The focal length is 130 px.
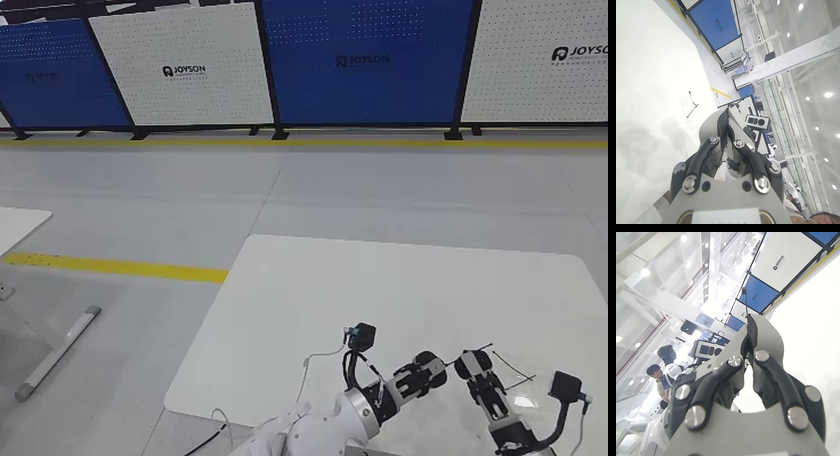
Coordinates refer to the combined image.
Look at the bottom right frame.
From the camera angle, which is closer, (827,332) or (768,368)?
(768,368)

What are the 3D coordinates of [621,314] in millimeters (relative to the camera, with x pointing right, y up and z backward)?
(-2548, 799, -3937)

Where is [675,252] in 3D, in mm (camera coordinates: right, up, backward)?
(-1453, 2623, -3798)

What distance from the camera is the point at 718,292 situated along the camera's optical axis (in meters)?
5.633

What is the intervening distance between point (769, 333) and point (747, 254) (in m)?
6.287

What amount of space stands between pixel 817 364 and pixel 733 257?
609.3 cm

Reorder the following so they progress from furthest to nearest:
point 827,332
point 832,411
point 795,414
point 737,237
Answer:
point 737,237
point 827,332
point 832,411
point 795,414

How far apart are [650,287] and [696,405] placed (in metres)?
4.099

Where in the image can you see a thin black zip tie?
[746, 302]

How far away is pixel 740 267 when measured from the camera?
519.7cm

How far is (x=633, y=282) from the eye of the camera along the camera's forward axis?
3.023m

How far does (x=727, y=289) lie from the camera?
18.248 ft

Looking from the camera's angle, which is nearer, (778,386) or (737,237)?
(778,386)

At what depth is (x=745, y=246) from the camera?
4960mm

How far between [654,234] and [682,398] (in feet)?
13.978

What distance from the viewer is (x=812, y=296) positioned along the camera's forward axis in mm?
371

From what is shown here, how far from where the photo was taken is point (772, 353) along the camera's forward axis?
0.091 meters

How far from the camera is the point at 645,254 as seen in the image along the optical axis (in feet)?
9.940
